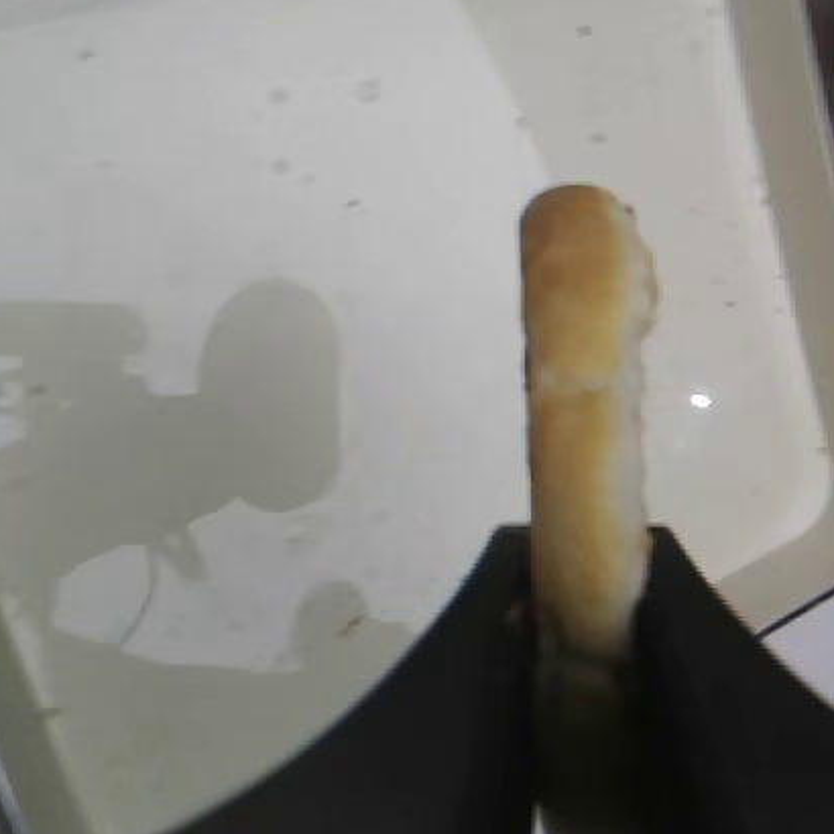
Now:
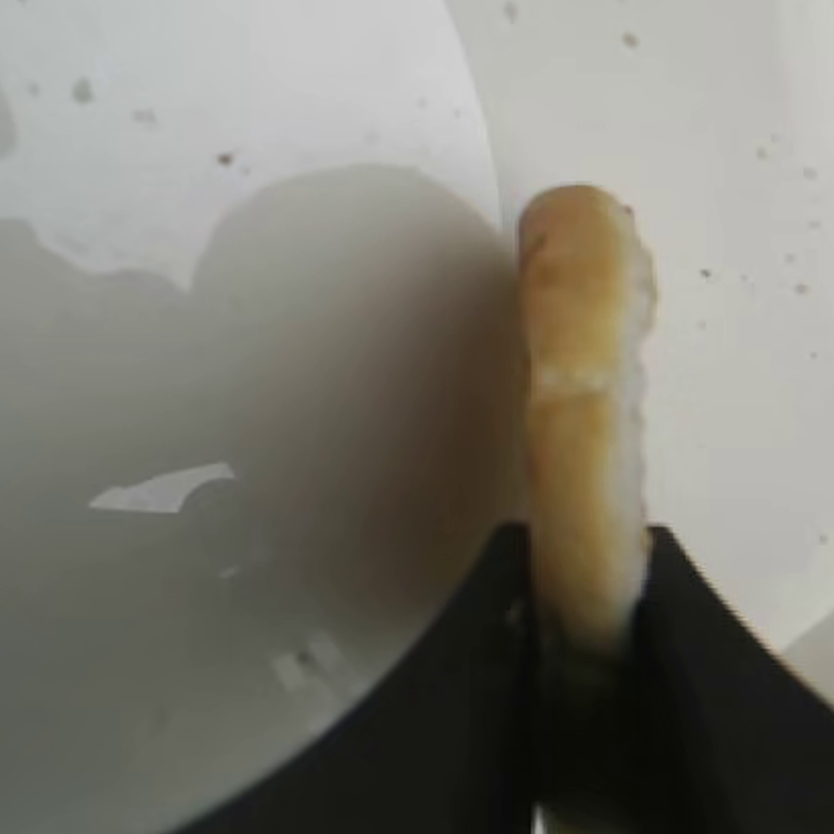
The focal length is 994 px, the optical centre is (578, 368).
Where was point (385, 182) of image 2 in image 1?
[445, 214]
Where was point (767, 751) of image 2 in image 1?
on the gripper
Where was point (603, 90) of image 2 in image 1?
[580, 167]
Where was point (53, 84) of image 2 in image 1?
[271, 155]
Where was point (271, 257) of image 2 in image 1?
[378, 253]
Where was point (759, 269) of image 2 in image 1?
[696, 286]
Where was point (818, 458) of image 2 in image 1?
[753, 426]
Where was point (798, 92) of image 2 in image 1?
[718, 173]
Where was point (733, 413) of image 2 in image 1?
[682, 384]
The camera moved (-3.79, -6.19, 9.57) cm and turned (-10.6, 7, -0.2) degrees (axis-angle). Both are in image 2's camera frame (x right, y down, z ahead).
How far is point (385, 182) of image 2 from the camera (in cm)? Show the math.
Same point in image 1: (445, 214)
Lens distortion: small
Without the rotation = (445, 214) rotated by (10.6, -7, 0.2) degrees = (310, 10)
Parallax in y = 10 - 182 = -172 px
Pixels from centre = 10 - 368 = -358 px
Depth = (focal length · move down - pixels from centre · move ahead) / parallax = (994 · (-6.19) - (-358) · 9.57) / (-172) = (-6152.86 - (-3426.06)) / (-172) = -2726.8 / (-172) = 15.9 cm
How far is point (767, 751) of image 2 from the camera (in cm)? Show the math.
Same point in image 1: it moves with the camera, so can't triangulate
Depth ≈ 7.0 cm
